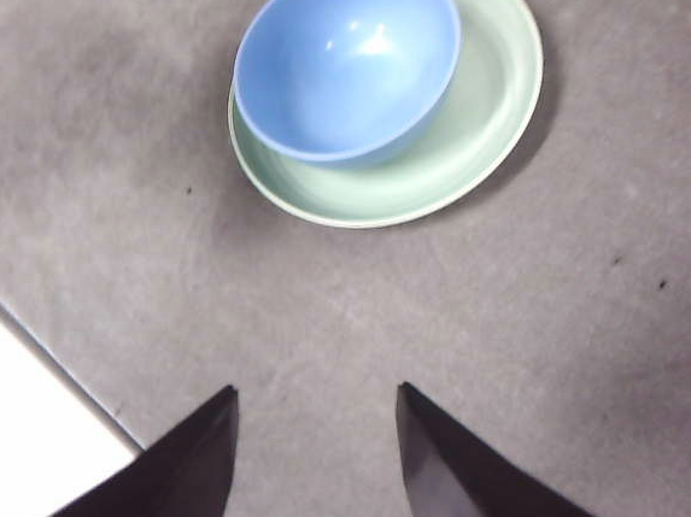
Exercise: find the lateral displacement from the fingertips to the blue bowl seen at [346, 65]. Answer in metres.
right by 0.021 meters

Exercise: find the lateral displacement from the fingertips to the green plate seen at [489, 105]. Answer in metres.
right by 0.107 meters

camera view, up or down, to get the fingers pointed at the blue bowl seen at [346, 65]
up

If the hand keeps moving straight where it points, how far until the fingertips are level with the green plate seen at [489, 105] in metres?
about 0.247 meters

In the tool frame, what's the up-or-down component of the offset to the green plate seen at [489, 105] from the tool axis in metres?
up by 0.046 meters

